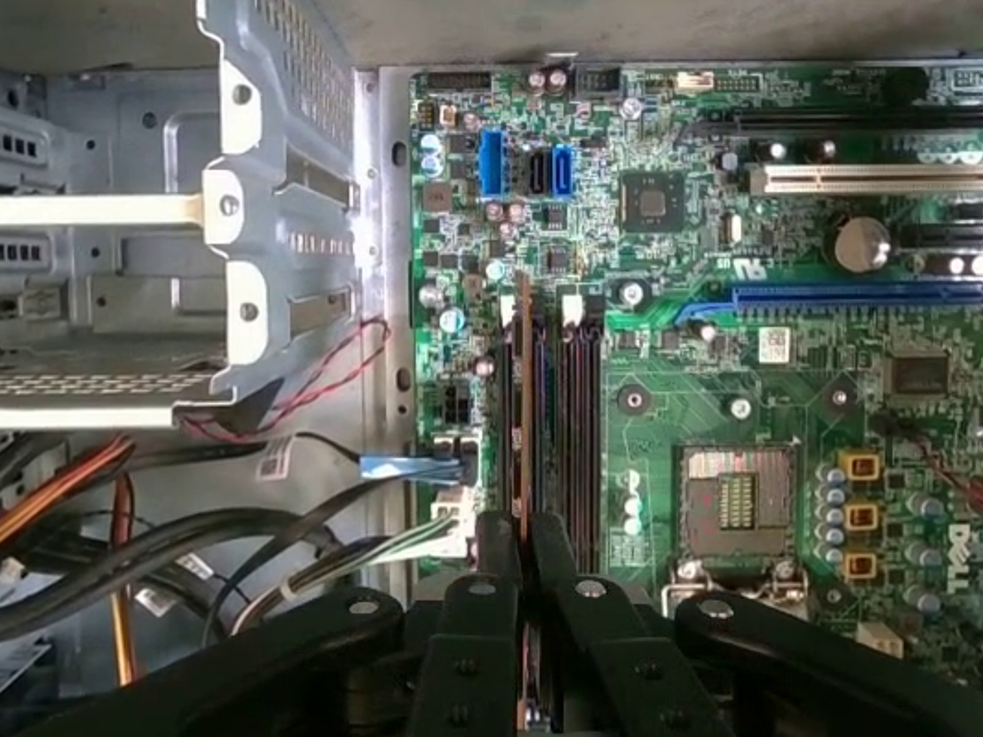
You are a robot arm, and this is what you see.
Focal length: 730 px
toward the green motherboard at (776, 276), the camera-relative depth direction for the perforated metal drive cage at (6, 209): farther
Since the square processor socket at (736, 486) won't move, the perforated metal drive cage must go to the right in the image to meet it.
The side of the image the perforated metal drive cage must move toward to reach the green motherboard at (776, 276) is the right.
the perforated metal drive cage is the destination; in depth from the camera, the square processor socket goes closer
